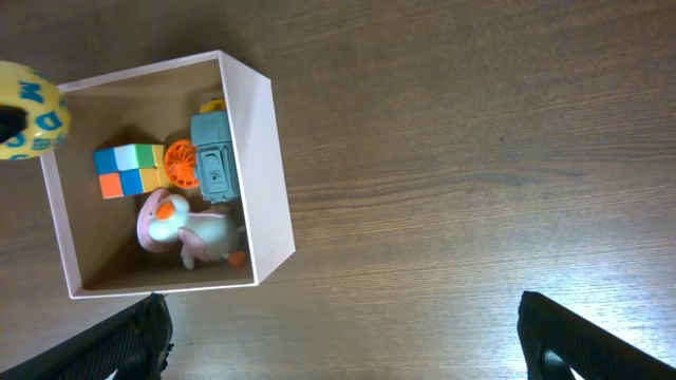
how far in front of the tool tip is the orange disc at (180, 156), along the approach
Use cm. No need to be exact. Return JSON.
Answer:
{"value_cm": 26}
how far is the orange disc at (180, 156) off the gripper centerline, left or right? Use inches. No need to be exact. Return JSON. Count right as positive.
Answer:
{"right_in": -6}
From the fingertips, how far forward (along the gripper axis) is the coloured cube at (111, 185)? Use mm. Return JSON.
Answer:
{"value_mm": 244}
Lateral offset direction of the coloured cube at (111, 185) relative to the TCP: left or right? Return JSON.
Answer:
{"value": "left"}
